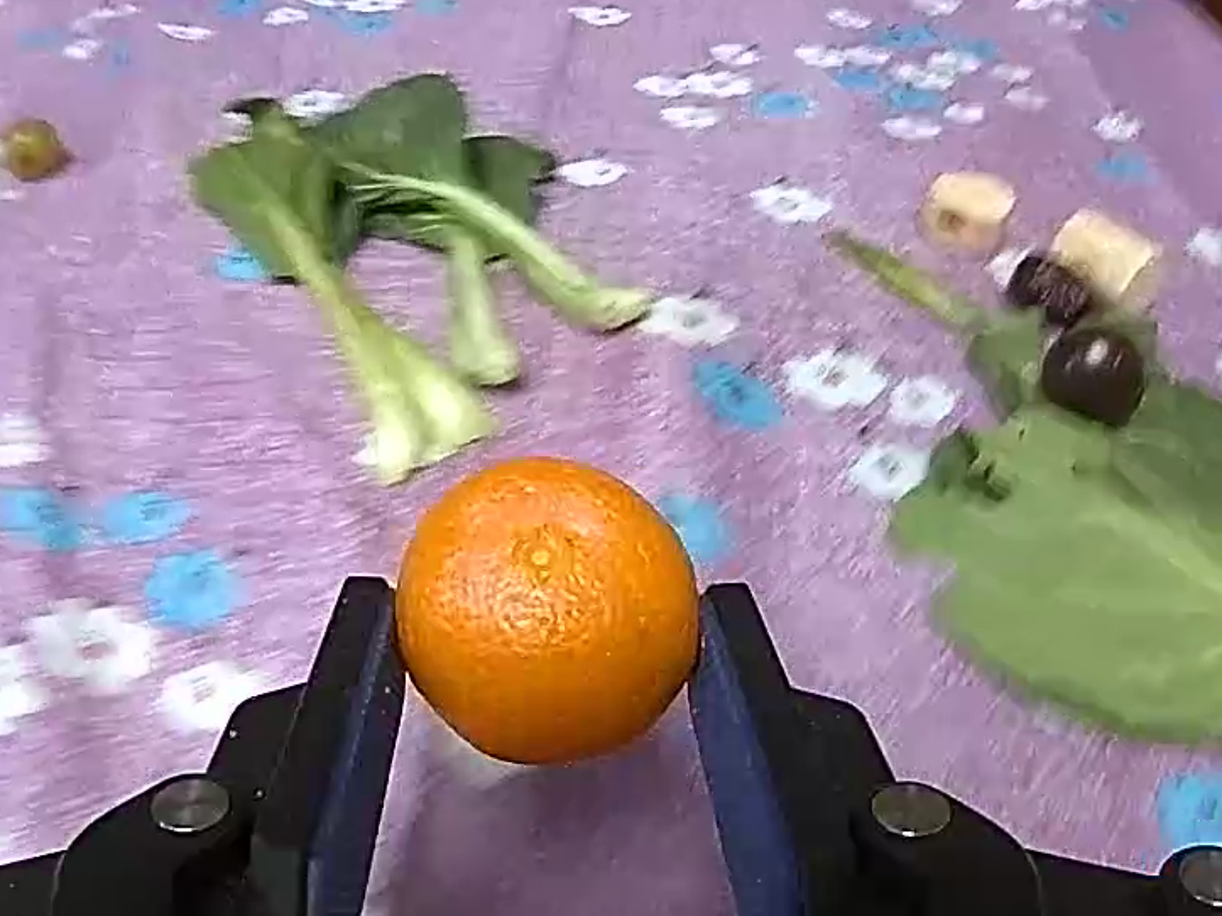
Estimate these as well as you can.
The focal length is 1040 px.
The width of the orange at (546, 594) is 33mm.
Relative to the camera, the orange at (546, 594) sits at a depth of 104mm.
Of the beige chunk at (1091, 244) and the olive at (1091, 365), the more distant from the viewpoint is the beige chunk.
